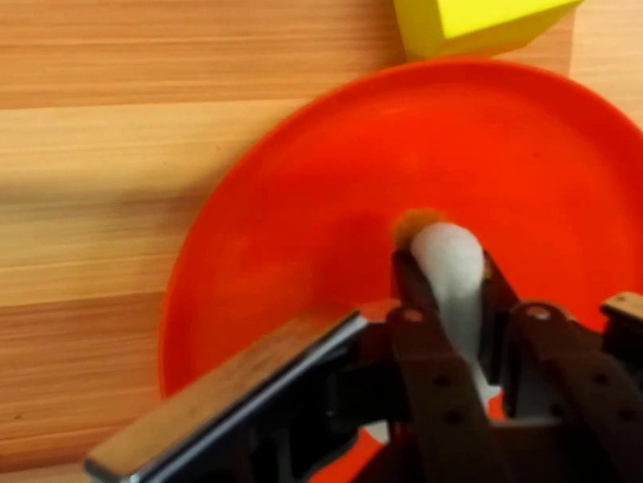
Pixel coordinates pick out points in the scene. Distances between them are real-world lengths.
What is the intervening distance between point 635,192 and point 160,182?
0.160 meters

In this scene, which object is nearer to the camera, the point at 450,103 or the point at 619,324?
the point at 619,324

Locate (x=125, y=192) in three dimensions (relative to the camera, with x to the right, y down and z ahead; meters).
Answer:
(-0.060, -0.015, 0.182)

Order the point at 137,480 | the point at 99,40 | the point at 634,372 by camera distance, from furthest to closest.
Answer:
1. the point at 99,40
2. the point at 634,372
3. the point at 137,480

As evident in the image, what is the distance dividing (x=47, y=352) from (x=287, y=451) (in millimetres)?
116

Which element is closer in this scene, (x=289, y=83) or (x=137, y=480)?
(x=137, y=480)

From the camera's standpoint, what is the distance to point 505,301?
0.466 feet

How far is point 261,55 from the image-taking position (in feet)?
0.572

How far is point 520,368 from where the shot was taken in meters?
0.129

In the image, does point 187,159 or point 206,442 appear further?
point 187,159

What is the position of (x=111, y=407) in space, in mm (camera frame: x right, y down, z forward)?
(-71, 56, 203)

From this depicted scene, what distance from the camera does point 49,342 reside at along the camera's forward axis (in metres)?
0.193

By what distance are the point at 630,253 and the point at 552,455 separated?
0.147 m

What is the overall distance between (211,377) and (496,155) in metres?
0.128

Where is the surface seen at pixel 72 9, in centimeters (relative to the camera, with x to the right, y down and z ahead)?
(-6.9, -6.5, 16.4)

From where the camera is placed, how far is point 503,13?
0.144 metres

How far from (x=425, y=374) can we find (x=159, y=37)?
0.411 feet

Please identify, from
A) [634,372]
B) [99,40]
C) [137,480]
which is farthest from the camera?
[99,40]

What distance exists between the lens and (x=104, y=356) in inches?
7.75

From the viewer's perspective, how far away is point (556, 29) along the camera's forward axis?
0.607ft

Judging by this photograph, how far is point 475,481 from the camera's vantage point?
74 mm

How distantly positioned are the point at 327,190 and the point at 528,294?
0.287ft

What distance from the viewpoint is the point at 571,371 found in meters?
0.100
